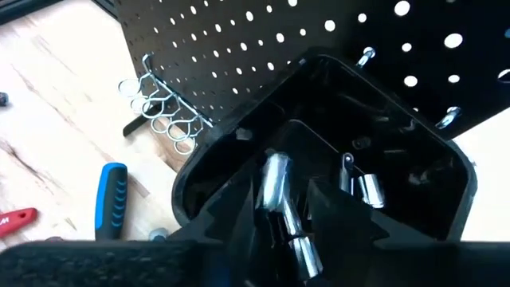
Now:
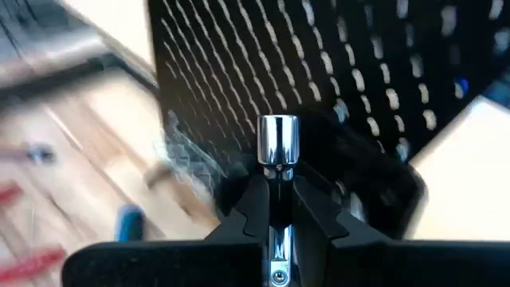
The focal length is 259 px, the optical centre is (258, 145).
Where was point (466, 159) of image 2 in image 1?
hidden
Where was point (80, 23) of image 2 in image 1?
out of view
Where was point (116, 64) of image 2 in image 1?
out of view
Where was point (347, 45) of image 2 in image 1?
out of view
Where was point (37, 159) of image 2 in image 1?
out of view
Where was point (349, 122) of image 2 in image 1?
[373, 67]
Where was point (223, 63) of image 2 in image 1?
out of view
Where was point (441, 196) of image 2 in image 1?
hidden
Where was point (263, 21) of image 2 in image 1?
out of view
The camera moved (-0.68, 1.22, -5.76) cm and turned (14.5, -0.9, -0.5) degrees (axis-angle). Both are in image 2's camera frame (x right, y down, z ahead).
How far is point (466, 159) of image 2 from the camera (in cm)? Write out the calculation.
Match in image 1: hidden, so can't triangulate
Estimated depth ~ 59.3 cm
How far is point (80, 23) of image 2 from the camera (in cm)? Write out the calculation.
Match in image 1: out of view, so can't triangulate
Estimated depth ~ 79.4 cm
